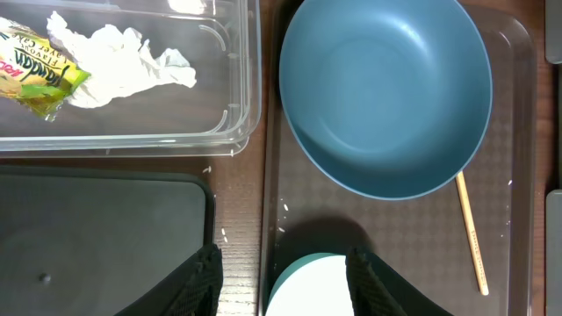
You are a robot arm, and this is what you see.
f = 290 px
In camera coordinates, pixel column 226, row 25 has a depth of 26.5cm.
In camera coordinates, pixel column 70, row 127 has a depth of 23.8cm.
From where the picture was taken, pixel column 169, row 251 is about 25.1cm away.
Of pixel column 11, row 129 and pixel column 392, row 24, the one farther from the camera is pixel column 392, row 24.
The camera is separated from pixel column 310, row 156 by 22.5cm.
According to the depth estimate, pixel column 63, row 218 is 23.5cm from the camera.
